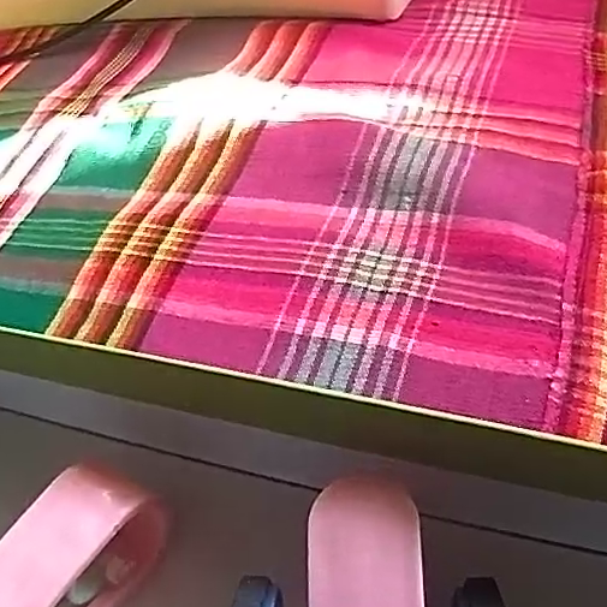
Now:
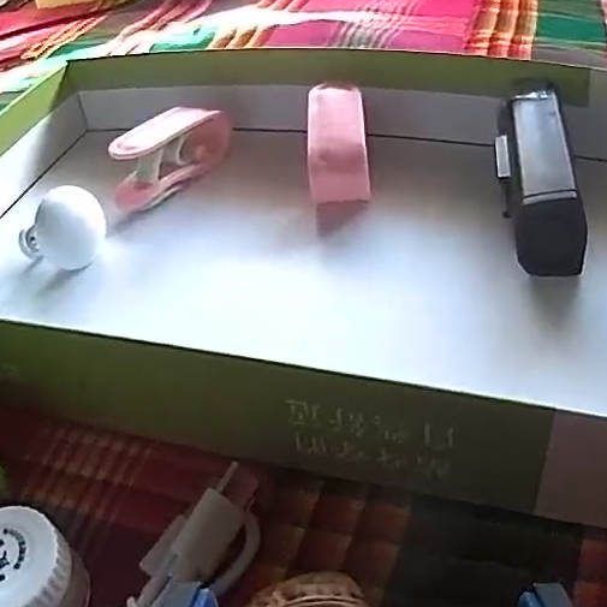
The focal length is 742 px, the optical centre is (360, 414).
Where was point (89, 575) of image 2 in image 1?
out of view
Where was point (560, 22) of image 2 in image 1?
out of view
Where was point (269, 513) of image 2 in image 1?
out of view
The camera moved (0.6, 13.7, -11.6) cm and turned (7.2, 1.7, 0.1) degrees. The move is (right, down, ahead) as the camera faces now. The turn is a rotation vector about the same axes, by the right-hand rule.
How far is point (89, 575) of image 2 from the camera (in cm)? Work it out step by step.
Same point in image 1: out of view, so can't triangulate
Depth by eye ≈ 15.3 cm
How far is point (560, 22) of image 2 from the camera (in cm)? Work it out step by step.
Same point in image 1: out of view, so can't triangulate
Depth by eye ≈ 33.3 cm
